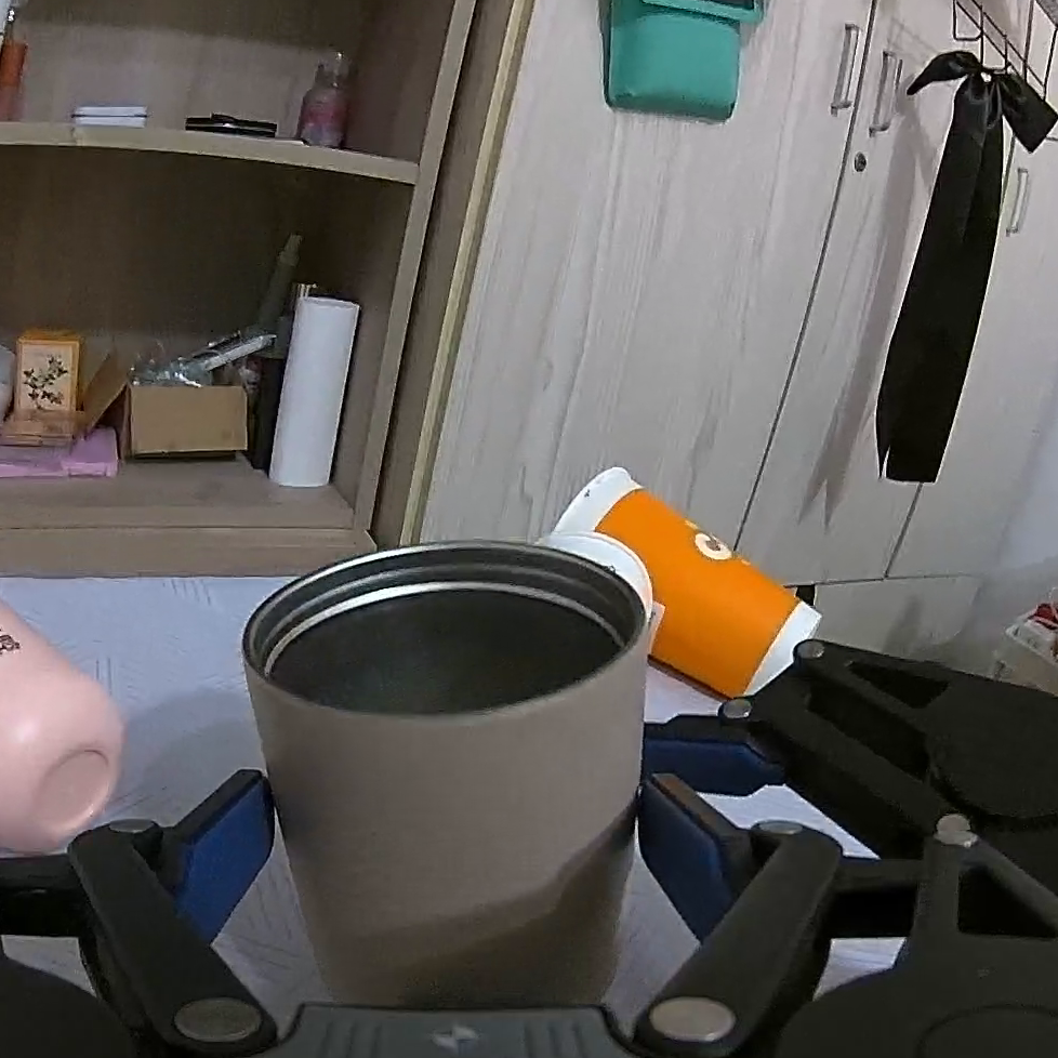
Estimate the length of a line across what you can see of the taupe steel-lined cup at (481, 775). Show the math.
Physical span ≈ 6.1 cm
Endpoints: (268, 775), (640, 775)
Span in the image = 640 − 268 = 372 px
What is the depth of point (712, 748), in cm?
17.6
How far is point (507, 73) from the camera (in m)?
0.533
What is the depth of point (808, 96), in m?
0.620
